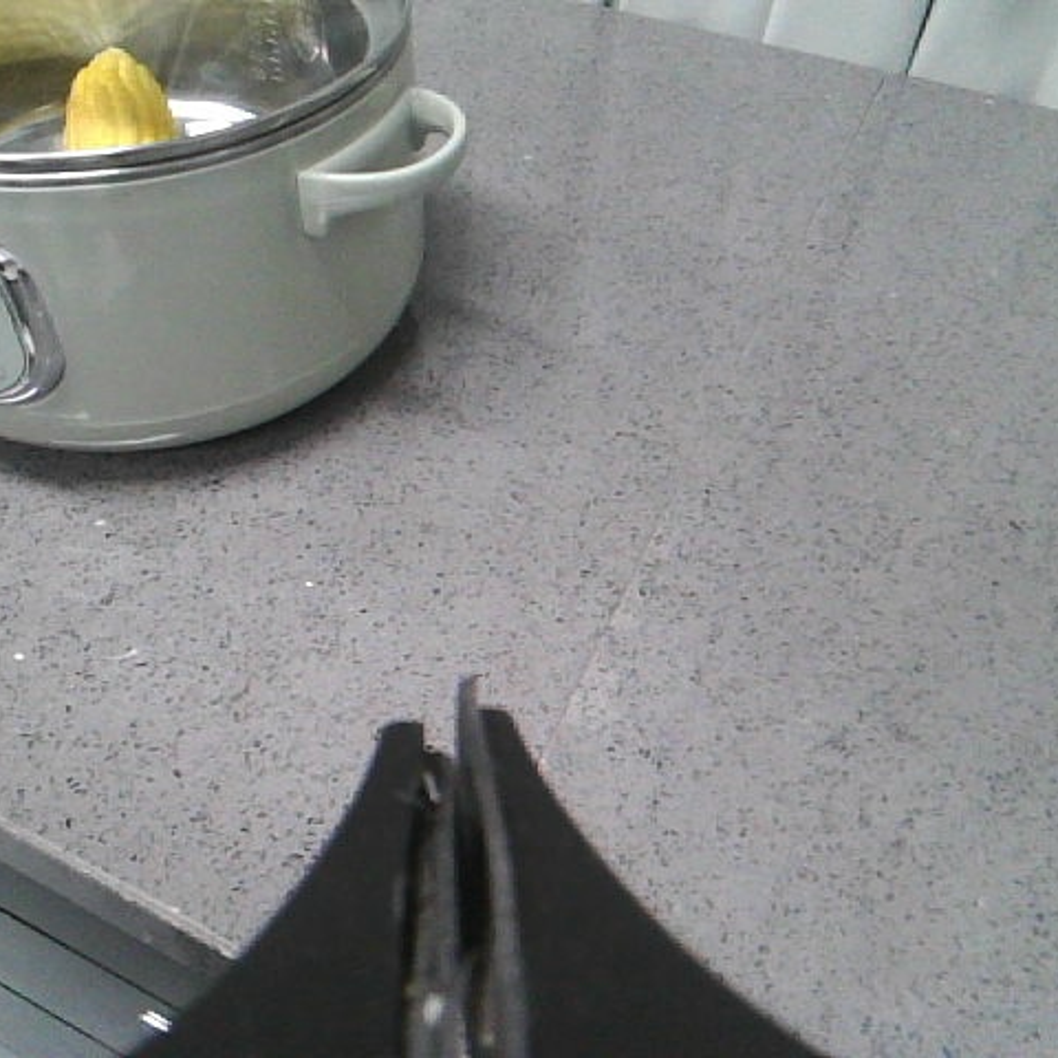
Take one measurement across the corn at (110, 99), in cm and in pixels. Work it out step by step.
True span: about 4.0 cm
Opposite edges: (69, 99), (166, 99)
Span in the image = 166 - 69 = 97 px
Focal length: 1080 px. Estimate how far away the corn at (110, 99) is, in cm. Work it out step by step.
Distance = focal length * true span / span in the image = 1080 * 4.0 / 97 = 44.5 cm
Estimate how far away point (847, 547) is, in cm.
41.6
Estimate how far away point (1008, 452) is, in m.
0.45
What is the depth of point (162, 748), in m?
0.35
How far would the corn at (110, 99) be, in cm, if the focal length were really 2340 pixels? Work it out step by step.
Distance = focal length * true span / span in the image = 2340 * 4.0 / 97 = 96.5 cm
